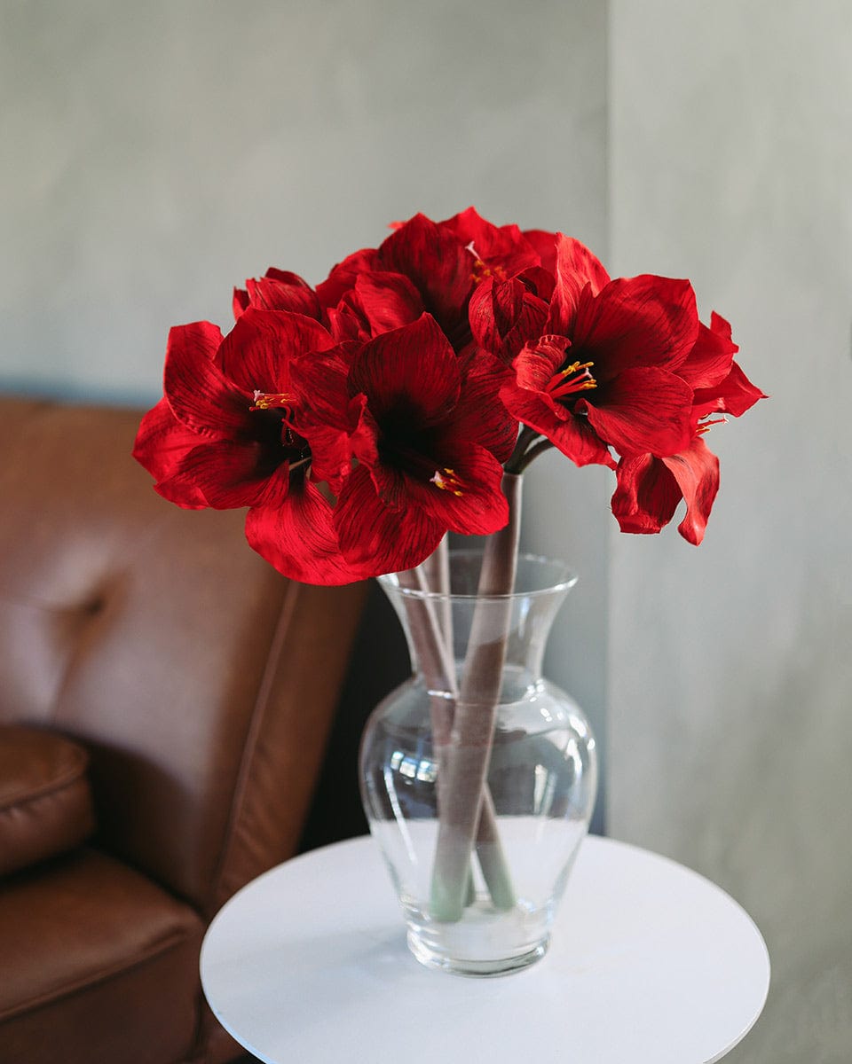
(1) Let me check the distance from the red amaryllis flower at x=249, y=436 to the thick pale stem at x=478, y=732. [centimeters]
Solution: 28 cm
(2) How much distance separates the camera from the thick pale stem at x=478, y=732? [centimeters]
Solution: 114 cm
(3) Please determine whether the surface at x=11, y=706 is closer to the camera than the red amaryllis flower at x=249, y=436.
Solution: no
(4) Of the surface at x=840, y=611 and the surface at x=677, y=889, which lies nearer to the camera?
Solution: the surface at x=677, y=889
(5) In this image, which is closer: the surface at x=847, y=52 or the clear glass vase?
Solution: the clear glass vase
